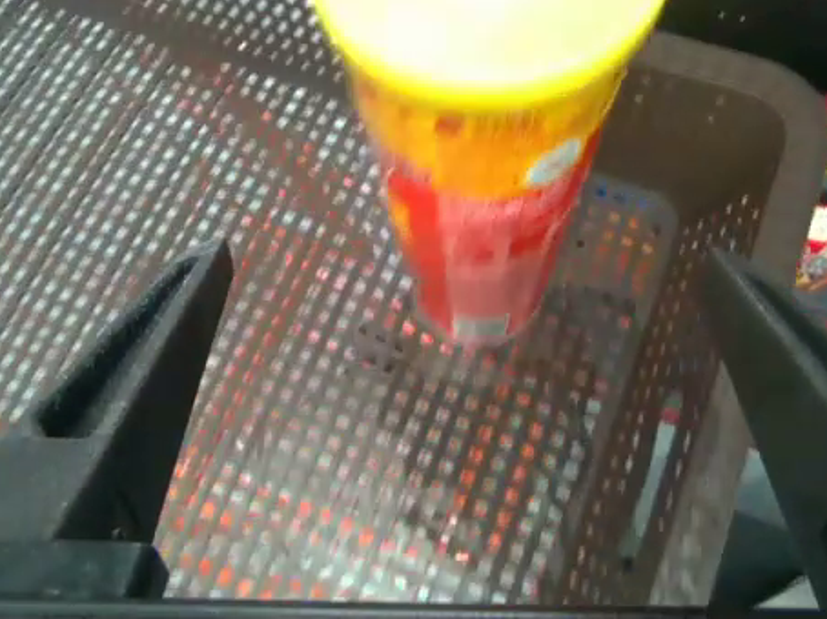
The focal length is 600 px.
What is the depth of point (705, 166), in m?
0.284
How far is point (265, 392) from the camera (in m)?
0.310
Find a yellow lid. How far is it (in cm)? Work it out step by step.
Location: (479, 35)
Opposite edges: (330, 35), (645, 35)
Span in the image = 645 - 330 = 315 px
True span: about 5.6 cm
Depth = focal length * true span / span in the image = 600 * 5.6 / 315 = 10.7 cm
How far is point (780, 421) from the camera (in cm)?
9.8
